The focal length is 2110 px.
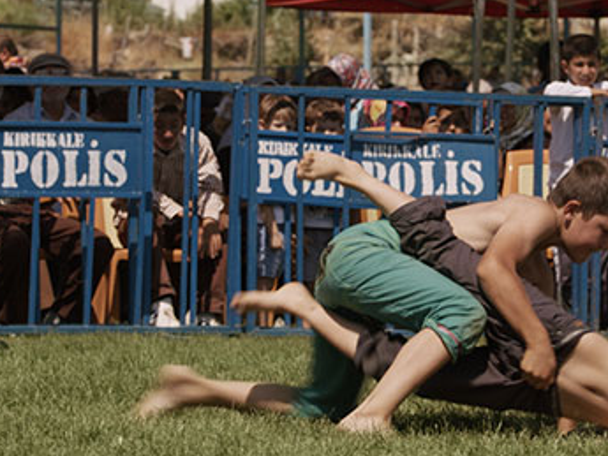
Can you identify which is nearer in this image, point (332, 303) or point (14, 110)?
point (332, 303)

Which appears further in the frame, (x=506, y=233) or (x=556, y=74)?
(x=556, y=74)

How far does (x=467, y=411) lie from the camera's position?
24.3 feet

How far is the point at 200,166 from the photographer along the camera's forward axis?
10.9 m

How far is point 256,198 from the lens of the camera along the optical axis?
1078cm

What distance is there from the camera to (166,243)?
36.3 ft

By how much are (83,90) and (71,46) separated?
122 feet

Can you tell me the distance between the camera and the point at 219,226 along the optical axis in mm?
11005

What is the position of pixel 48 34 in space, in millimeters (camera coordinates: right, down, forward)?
(-6139, -4667, 51160)

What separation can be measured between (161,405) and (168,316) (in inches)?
162

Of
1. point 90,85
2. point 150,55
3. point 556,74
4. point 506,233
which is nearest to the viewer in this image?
point 506,233

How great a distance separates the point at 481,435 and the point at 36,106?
15.0ft

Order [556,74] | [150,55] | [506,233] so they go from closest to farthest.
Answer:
[506,233], [556,74], [150,55]

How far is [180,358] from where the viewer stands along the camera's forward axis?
925 cm

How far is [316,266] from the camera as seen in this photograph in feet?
36.0

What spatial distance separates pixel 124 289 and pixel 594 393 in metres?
5.28

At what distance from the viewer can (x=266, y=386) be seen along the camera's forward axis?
695 centimetres

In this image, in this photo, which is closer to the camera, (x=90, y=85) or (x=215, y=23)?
(x=90, y=85)

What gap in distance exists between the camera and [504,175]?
36.3ft

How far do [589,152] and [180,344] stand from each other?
2.49m

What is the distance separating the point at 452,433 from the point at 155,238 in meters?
4.69

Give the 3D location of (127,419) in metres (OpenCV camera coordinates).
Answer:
(-0.55, 0.60, 6.66)

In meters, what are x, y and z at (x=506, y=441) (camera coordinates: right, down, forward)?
(0.60, 0.64, 6.26)
